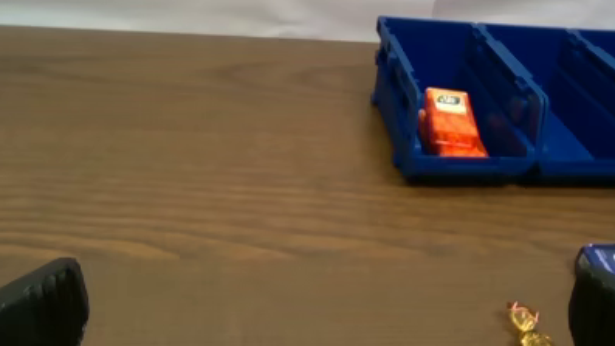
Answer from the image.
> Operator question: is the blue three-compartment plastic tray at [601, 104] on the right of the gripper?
yes
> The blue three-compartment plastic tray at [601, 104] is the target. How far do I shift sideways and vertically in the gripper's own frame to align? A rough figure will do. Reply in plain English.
In the gripper frame, pointing the fingers straight at the blue three-compartment plastic tray at [601, 104] calls for a shift of 23 cm to the right and 12 cm down.
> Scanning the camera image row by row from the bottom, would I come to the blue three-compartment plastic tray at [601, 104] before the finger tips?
No.
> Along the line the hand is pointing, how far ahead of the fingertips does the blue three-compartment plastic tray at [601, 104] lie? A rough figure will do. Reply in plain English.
The approach-axis offset between the TCP and the blue three-compartment plastic tray at [601, 104] is 34 cm.
